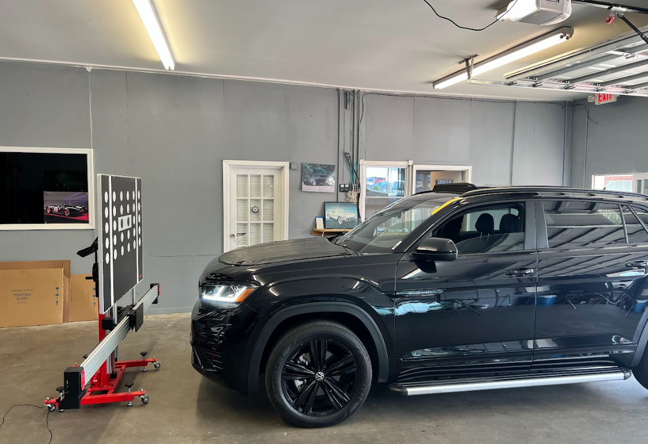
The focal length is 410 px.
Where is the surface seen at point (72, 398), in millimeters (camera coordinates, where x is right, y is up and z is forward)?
(-1507, -1059, 2457)

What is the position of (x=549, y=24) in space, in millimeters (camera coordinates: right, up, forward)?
(2115, 1847, 3842)

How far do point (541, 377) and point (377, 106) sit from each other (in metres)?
4.67

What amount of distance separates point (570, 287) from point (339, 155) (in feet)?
13.2

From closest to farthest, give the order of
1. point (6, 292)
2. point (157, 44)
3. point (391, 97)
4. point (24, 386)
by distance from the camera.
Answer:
point (24, 386) < point (157, 44) < point (6, 292) < point (391, 97)

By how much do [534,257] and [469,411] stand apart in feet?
4.17

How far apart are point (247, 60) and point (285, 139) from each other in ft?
4.45

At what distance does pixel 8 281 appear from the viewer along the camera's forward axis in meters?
5.15

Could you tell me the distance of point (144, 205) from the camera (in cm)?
570

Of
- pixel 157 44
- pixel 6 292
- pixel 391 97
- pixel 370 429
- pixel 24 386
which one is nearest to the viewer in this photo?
pixel 370 429

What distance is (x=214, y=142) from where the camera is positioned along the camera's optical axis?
588cm

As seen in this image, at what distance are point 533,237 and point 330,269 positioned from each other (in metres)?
1.60

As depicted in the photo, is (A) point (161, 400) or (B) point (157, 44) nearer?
(A) point (161, 400)

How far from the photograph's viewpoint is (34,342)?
459 cm

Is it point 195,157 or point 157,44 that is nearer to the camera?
point 157,44

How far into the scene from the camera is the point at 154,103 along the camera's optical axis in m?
5.63

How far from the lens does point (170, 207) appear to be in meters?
5.76

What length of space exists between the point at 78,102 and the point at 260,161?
248 cm

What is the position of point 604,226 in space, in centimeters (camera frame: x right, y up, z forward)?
(225, -3, 330)

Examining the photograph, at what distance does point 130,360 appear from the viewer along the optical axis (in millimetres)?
3945

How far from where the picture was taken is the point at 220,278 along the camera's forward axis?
293cm

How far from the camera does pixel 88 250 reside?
3.20 m
